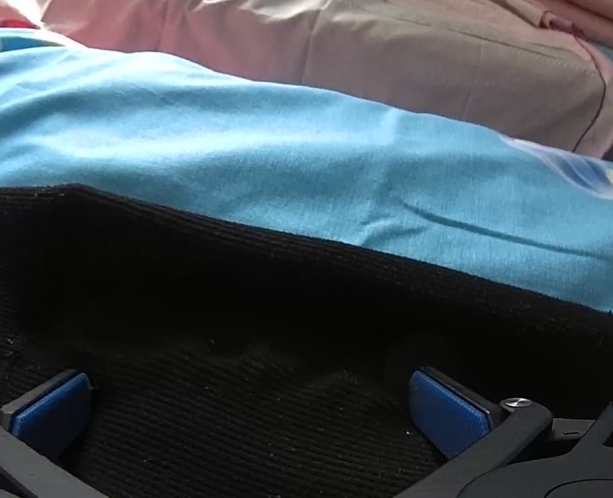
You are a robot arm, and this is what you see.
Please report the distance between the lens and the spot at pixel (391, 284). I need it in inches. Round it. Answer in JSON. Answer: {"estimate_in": 6}
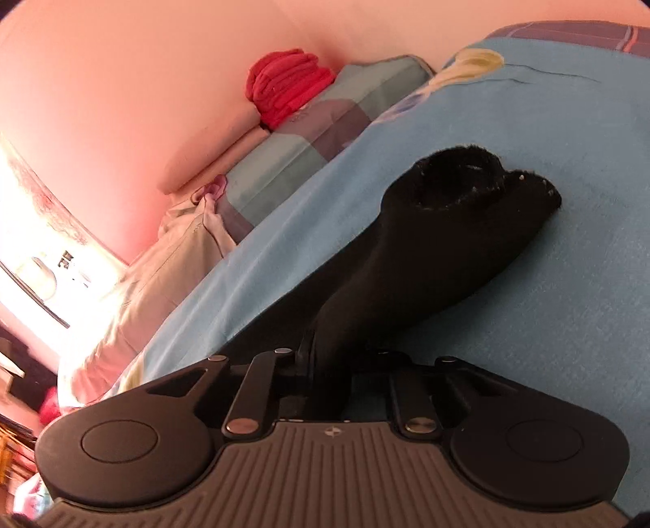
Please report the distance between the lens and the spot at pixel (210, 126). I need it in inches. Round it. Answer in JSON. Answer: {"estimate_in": 39}
